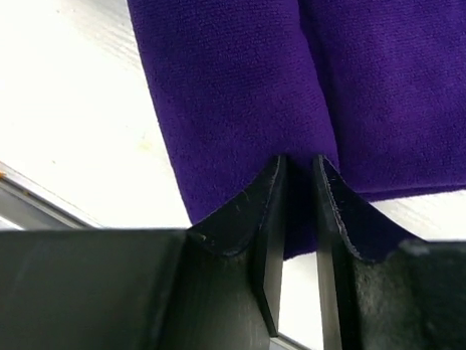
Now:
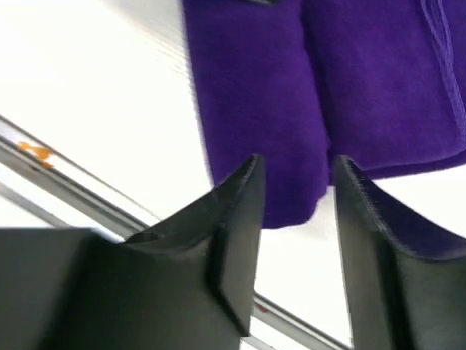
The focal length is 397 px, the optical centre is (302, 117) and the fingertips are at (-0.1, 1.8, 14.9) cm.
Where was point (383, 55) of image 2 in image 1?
[410, 36]
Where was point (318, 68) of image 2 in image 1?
[320, 55]
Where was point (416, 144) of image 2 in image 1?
[453, 160]
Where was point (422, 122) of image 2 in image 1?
[462, 129]
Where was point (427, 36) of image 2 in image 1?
out of view
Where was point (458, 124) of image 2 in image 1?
out of view
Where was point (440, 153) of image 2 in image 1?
out of view
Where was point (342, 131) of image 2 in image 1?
[352, 142]
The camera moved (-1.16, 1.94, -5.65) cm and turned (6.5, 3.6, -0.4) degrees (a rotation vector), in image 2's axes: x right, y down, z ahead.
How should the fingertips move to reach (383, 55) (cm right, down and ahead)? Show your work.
Match in image 1: (410, 36)
Lens distortion: small
Without the rotation = (410, 36) rotated by (-6.5, -3.6, 0.4) degrees = (382, 84)
Shift in y = 84 − 55 = 29 px
Pixels from centre = 84 − 117 = -33 px
Depth = (focal length × move down − pixels from centre × move ahead) / shift = (397 × 1.94 − (-33) × (-5.65)) / 29 = (770.18 − 186.45) / 29 = 583.73 / 29 = 20.1 cm
Right of the camera = (x − centre x) × depth / focal length = (383 − 302) × 20.1 / 397 = 4.1 cm
Down from the camera = (y − centre y) × depth / focal length = (55 − 117) × 20.1 / 397 = -3.1 cm
Offset = (right, down, depth) − fingertips = (4.1, -3.1, 20.1) − (-0.1, 1.8, 14.9) = (4.2, -4.9, 5.2) cm
Would the fingertips close on that exact spot? no
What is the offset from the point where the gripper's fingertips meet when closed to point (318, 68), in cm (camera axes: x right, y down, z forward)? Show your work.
Match in image 1: (320, 55)
Lens distortion: small
Without the rotation = (320, 55) rotated by (-6.5, -3.6, 0.4) degrees = (295, 101)
Shift in y = 101 − 68 = 33 px
Pixels from centre = 101 − 117 = -16 px
Depth = (focal length × move down − pixels from centre × move ahead) / shift = (397 × 1.94 − (-16) × (-5.65)) / 33 = (770.18 − 90.4) / 33 = 679.78 / 33 = 20.6 cm
Right of the camera = (x − centre x) × depth / focal length = (318 − 302) × 20.6 / 397 = 0.8 cm
Down from the camera = (y − centre y) × depth / focal length = (68 − 117) × 20.6 / 397 = -2.5 cm
Offset = (right, down, depth) − fingertips = (0.8, -2.5, 20.6) − (-0.1, 1.8, 14.9) = (0.9, -4.3, 5.7) cm
Would the fingertips close on that exact spot? no
